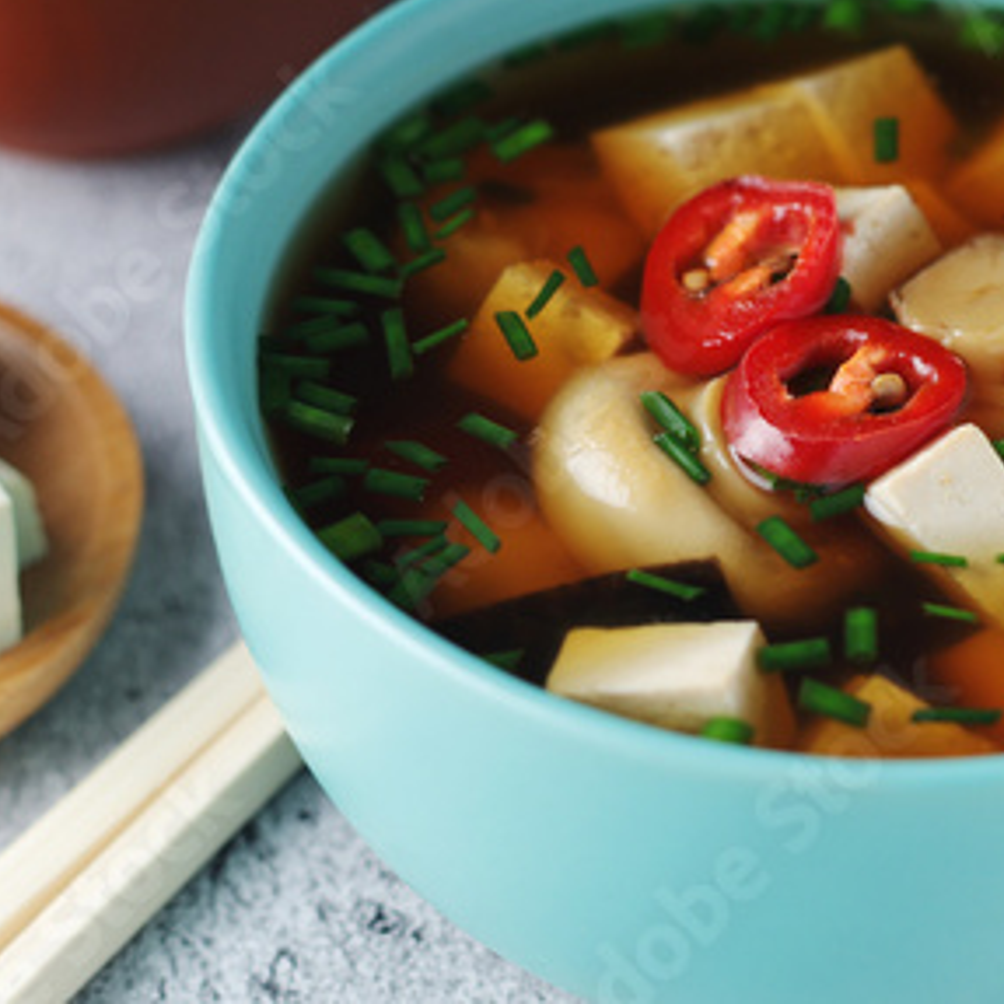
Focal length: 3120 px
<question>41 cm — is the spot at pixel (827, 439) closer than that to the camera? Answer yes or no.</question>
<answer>yes</answer>
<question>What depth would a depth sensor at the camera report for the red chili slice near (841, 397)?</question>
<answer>31.6 cm</answer>
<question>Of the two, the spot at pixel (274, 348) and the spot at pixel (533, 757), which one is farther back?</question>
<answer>the spot at pixel (274, 348)</answer>
